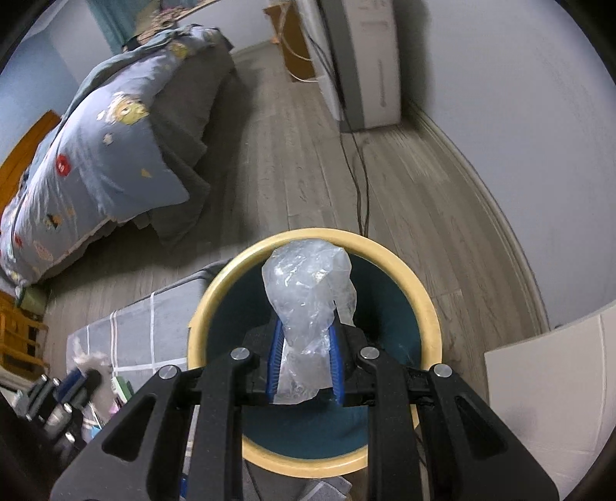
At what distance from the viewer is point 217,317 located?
0.256 m

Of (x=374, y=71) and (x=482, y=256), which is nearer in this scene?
(x=482, y=256)

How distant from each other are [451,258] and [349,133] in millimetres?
530

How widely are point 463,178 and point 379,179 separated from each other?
242 millimetres

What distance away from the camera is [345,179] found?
637 mm

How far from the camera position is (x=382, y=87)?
1.922ft

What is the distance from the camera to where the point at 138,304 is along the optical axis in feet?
1.044

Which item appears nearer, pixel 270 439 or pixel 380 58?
pixel 270 439

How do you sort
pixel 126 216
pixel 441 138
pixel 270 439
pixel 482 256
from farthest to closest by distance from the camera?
1. pixel 441 138
2. pixel 126 216
3. pixel 482 256
4. pixel 270 439

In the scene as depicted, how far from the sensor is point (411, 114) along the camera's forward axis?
66.8 centimetres

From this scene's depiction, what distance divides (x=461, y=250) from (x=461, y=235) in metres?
0.042

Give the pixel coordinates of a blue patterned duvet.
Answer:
[107, 154]

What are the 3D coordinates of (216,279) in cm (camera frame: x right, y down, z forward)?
(-10.2, 3.1, 25.9)

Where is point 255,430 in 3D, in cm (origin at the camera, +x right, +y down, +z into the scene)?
(-5.3, 19.1, 19.7)

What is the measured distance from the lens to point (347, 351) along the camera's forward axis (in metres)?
0.082

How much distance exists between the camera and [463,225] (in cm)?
48.5

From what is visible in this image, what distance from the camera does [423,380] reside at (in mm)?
67

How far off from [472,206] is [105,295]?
1.285m

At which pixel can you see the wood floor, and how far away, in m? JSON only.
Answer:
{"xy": [308, 173], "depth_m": 0.682}
